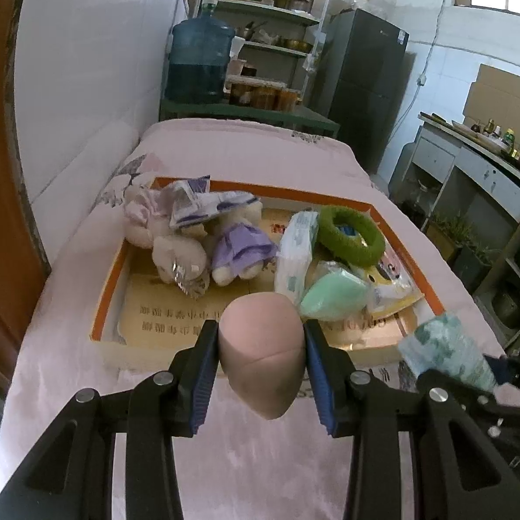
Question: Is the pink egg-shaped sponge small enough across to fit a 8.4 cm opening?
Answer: yes

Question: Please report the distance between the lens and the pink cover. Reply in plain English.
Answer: Along the camera's viewing axis, the pink cover is 14.1 cm out.

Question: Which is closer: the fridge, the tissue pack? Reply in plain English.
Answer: Of the fridge and the tissue pack, the camera is closer to the tissue pack.

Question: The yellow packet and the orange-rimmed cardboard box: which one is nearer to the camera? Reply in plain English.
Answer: Checking the yellow packet against the orange-rimmed cardboard box, the one with less depth is the orange-rimmed cardboard box.

